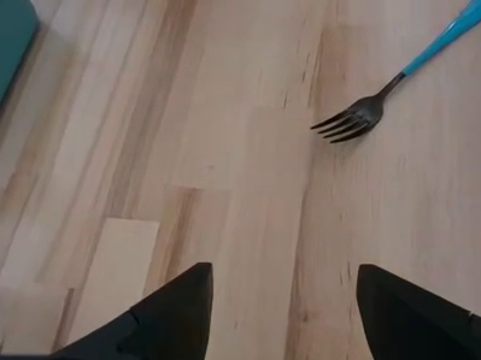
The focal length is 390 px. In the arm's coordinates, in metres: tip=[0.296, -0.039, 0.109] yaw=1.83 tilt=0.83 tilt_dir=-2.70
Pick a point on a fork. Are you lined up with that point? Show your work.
Fork: at (358, 118)
Where the gripper would land if lowered straight down: (316, 346)
Gap right in the picture ≈ 0.038 m
Gap up in the picture ≈ 0.139 m
Picture right, in the arm's axes = (cos(yaw), sin(yaw)) = (cos(1.83), sin(1.83)) = (-0.256, 0.967)
Picture up, in the arm's axes = (-sin(yaw), cos(yaw)) = (-0.967, -0.256)
Move = gap right * picture right + gap up * picture up = 0.038 * (-0.256, 0.967) + 0.139 * (-0.967, -0.256) = (-0.144, 0.001) m
Target = tip + move = (0.296, -0.039) + (-0.144, 0.001) = (0.152, -0.038) m
Distance to move = sqrt((-0.144)^2 + 0.001^2) = 0.144 m
Lined up (within 0.02 m)? 0.144 >= 0.02, so no
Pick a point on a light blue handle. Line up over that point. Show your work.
Light blue handle: at (455, 31)
Where the gripper would land if lowered straight down: (316, 346)
Gap right in the picture ≈ 0.109 m
Gap up in the picture ≈ 0.199 m
Picture right, in the arm's axes = (cos(yaw), sin(yaw)) = (cos(1.83), sin(1.83)) = (-0.256, 0.967)
Picture up, in the arm's axes = (-sin(yaw), cos(yaw)) = (-0.967, -0.256)
Move = gap right * picture right + gap up * picture up = 0.109 * (-0.256, 0.967) + 0.199 * (-0.967, -0.256) = (-0.220, 0.054) m
Target = tip + move = (0.296, -0.039) + (-0.220, 0.054) = (0.076, 0.015) m
Distance to move = sqrt((-0.220)^2 + 0.054^2) = 0.227 m
Lined up to begin with (within 0.02 m)? 0.227 >= 0.02, so no
